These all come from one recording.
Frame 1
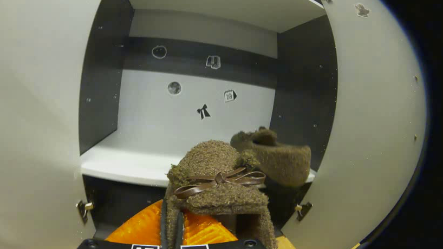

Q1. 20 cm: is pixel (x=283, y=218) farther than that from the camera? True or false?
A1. True.

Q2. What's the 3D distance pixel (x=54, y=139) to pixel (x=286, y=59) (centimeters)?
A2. 59.4

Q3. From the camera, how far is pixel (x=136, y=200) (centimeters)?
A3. 38.4

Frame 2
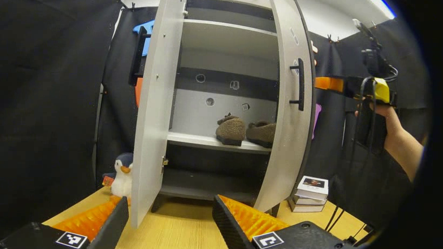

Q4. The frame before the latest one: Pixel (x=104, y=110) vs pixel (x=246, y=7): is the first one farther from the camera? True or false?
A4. False.

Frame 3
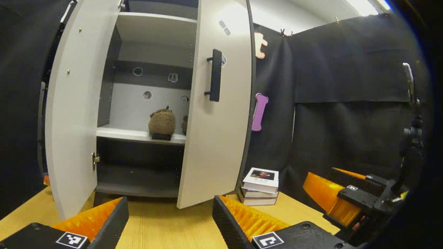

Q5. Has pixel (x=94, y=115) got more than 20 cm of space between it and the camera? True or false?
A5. True.

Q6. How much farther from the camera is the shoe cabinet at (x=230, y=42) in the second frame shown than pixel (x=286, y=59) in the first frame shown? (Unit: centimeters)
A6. 17.3

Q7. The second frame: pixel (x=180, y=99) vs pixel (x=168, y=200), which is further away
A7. pixel (x=180, y=99)

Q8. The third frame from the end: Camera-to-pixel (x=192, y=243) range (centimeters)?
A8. 7.4

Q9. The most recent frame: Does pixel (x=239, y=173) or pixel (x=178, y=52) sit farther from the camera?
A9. pixel (x=178, y=52)

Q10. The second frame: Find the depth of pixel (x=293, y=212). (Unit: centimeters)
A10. 62.6

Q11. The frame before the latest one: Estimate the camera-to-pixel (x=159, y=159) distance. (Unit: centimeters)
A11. 41.7

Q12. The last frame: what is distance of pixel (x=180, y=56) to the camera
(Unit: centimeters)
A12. 72.5

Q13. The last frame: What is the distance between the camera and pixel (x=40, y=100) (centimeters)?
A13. 56.7

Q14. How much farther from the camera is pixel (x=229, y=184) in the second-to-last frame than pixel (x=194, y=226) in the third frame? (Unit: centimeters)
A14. 14.9

